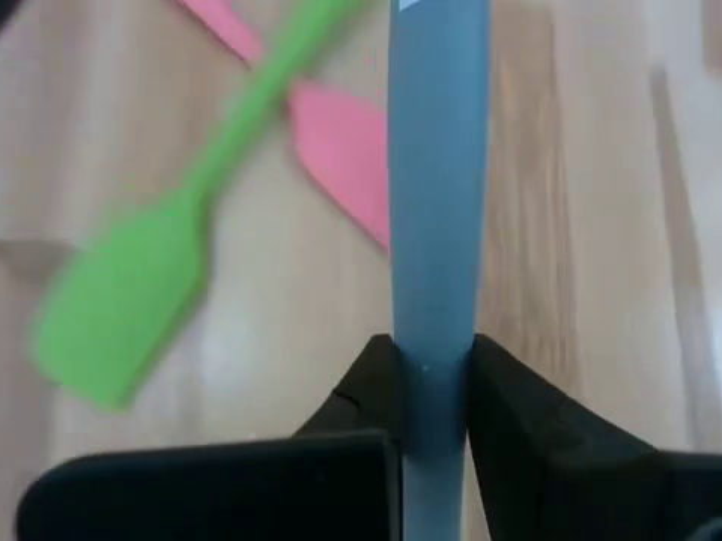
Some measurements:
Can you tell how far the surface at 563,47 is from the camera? 0.197 m.
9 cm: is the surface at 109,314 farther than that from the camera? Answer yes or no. Yes.
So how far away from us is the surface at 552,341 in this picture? 0.172 m.
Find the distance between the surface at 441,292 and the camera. 0.089 m.
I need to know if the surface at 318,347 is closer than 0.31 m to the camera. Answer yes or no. Yes.
